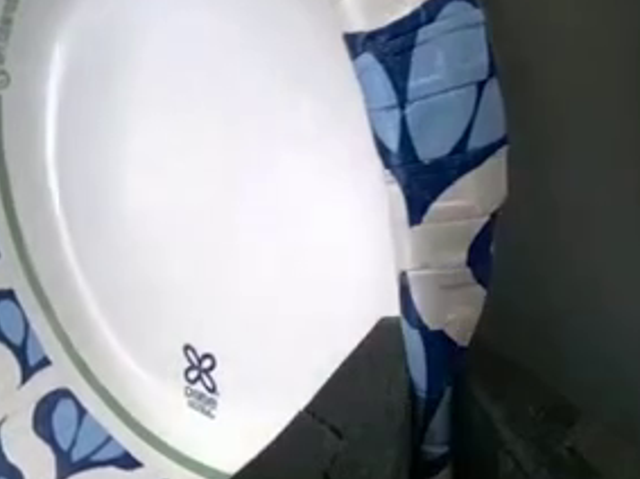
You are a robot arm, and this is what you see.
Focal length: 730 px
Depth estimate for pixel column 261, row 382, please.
15.1 cm or so.

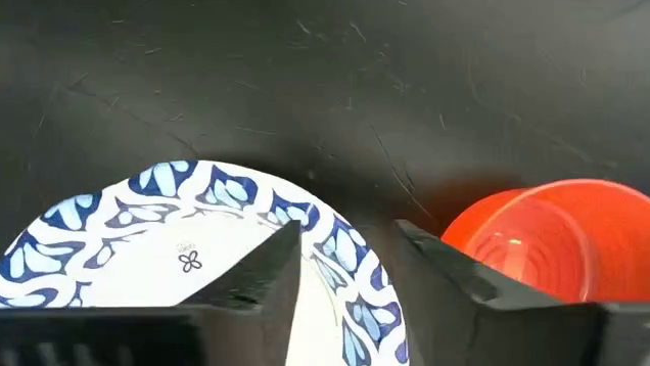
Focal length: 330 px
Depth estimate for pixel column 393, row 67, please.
18.4 cm or so.

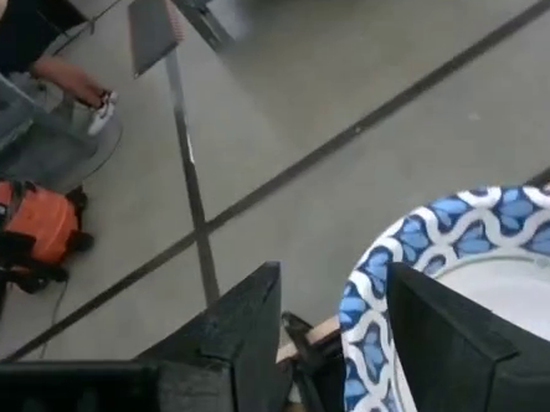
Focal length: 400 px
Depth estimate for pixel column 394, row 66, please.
179.7 cm or so.

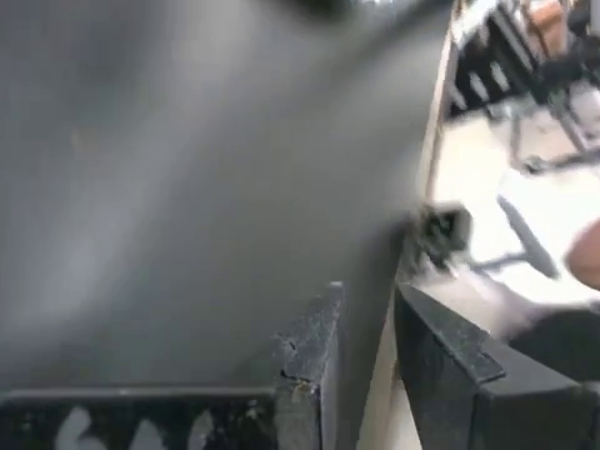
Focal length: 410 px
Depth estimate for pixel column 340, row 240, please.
34.0 cm or so.

